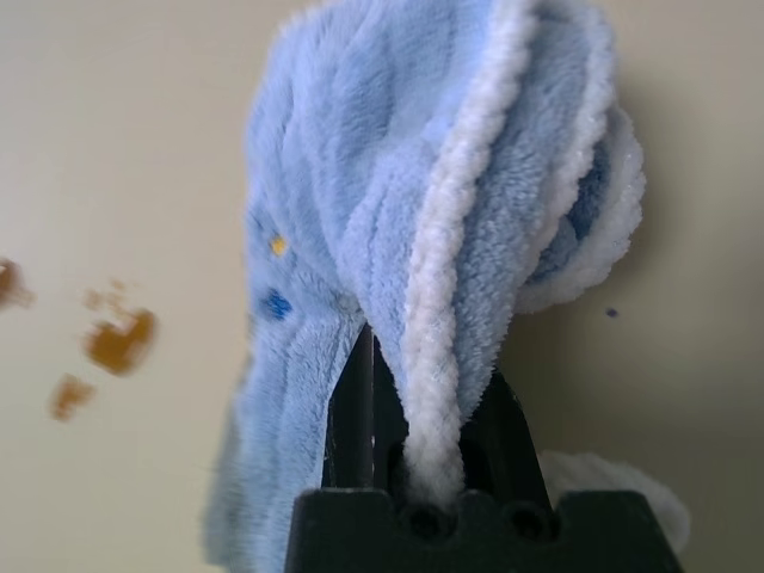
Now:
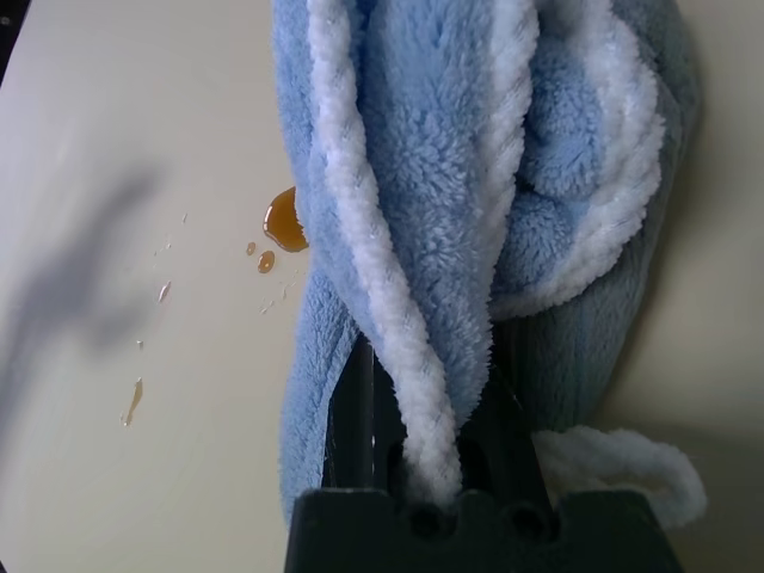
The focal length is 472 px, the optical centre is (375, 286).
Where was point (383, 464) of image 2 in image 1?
on the gripper
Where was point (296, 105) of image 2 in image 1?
moved
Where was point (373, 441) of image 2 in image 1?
on the gripper
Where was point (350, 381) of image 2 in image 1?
on the gripper
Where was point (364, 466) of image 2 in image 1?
on the gripper
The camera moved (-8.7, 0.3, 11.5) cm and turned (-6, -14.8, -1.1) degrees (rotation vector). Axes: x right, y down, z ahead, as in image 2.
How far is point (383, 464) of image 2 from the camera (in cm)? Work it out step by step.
In image 1: it moves with the camera, so can't triangulate
Depth ≈ 7.3 cm
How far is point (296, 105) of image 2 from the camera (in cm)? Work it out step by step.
In image 1: it moved, so can't triangulate
Depth ≈ 7.8 cm
